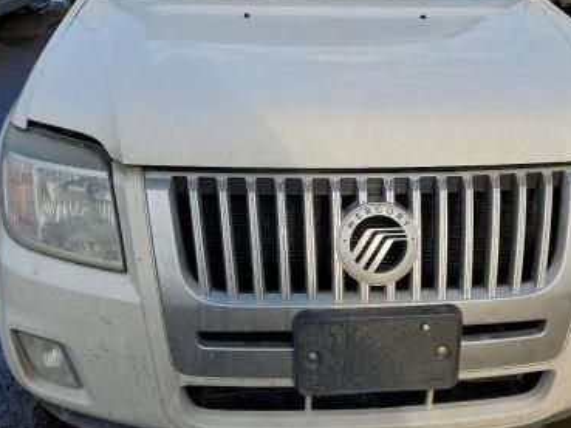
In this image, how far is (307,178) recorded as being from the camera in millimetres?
1779

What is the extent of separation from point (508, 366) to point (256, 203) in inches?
29.8

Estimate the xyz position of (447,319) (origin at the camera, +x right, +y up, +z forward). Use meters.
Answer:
(0.38, -0.25, 1.80)

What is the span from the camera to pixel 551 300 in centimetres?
185

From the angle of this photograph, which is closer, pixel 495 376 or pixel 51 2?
pixel 495 376

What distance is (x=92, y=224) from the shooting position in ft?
6.18

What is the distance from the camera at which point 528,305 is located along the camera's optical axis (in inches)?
72.6

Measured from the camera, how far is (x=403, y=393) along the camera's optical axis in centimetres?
199

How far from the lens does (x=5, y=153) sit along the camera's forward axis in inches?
79.9

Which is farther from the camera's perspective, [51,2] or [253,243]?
[51,2]

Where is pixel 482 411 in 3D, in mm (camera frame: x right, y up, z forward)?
(504, -506, 1960)

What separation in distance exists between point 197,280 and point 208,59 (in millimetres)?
663

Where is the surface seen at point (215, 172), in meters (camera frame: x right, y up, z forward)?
(-0.16, 0.10, 1.80)

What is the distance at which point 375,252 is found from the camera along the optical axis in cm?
178

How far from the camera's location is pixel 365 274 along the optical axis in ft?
5.89

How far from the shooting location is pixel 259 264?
1806 mm

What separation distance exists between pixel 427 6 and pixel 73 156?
1486 millimetres

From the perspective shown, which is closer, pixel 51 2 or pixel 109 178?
pixel 109 178

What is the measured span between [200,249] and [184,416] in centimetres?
44

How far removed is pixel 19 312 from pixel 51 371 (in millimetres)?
181

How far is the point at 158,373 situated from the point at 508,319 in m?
0.86
